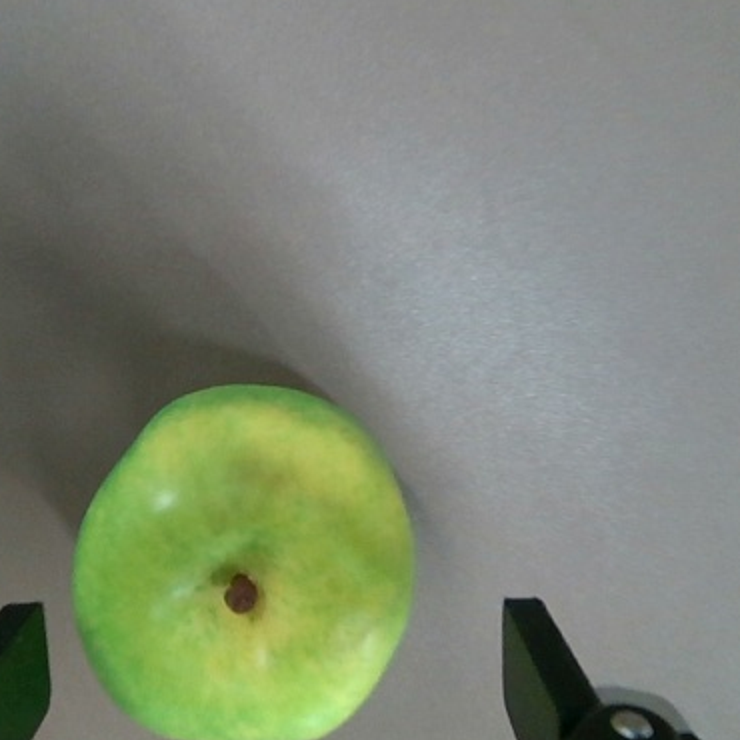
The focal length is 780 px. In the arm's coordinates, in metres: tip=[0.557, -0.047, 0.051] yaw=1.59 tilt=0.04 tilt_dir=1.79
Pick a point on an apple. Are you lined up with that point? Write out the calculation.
Apple: pixel (245, 559)
Going straight down, the gripper lands at: (275, 614)
Error right in the picture ≈ -0.005 m
Error up in the picture ≈ 0.020 m
Picture right, in the arm's axes = (cos(yaw), sin(yaw)) = (cos(1.59), sin(1.59)) = (-0.019, 1.000)
Picture up, in the arm's axes = (-sin(yaw), cos(yaw)) = (-1.000, -0.019)
Move = error right × picture right + error up × picture up = -0.005 × (-0.019, 1.000) + 0.020 × (-1.000, -0.019) = (-0.020, -0.005) m
Target = tip + move = (0.557, -0.047) + (-0.020, -0.005) = (0.537, -0.052) m
Distance to move = √((-0.020)² + (-0.005)²) = 0.021 m
Lined up (within 0.02 m)? 0.021 ≥ 0.02, so no
